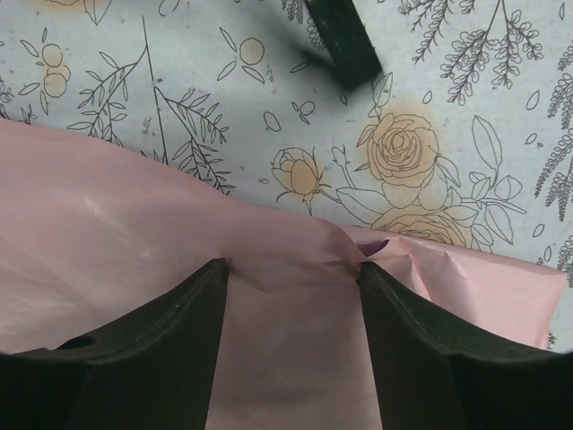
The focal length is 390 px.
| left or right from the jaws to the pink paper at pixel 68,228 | left |
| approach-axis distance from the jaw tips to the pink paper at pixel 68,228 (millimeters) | 12 |
